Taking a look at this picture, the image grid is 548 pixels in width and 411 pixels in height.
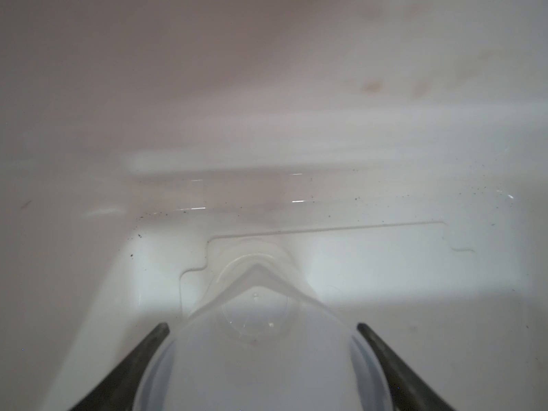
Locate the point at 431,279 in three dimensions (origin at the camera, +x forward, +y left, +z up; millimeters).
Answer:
(170, -111, -49)

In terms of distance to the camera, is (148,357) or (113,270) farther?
(113,270)

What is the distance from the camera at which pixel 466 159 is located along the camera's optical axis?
171 mm

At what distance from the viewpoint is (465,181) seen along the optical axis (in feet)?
0.56

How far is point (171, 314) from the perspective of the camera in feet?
0.51

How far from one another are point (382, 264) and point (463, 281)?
0.197 feet

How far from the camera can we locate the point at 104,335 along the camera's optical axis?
15.2cm

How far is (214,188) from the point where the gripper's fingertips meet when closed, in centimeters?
9.4

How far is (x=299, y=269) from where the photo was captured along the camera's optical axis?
16.2 cm

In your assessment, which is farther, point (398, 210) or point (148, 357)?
point (398, 210)

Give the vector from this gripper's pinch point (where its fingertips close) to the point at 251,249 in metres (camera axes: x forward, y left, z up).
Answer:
(0.064, 0.009, 0.022)

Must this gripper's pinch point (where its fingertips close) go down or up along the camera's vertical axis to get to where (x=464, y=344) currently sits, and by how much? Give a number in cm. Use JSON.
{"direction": "down", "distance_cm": 4.2}

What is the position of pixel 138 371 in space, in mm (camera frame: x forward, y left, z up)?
(69, 42, -48)

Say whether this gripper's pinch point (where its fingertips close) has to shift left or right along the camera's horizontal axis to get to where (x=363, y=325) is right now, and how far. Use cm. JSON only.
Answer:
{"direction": "right", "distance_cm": 4.2}

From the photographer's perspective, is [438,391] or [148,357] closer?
[148,357]

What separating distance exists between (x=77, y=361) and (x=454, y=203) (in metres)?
0.28

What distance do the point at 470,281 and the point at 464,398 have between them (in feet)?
0.26

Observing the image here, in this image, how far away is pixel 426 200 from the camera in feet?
0.55

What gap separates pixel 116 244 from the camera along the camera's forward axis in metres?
0.15

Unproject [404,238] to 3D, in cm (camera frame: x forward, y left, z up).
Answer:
(16.8, -9.1, -2.2)

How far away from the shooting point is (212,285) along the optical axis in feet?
0.51

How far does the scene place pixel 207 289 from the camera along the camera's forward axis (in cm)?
15.6

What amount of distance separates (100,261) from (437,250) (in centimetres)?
23.5

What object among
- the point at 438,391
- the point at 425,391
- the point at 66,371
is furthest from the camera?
the point at 438,391

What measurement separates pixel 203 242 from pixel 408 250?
144 millimetres

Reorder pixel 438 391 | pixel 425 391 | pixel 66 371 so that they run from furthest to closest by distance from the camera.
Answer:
pixel 438 391 → pixel 66 371 → pixel 425 391

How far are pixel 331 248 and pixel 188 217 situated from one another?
10.1 centimetres
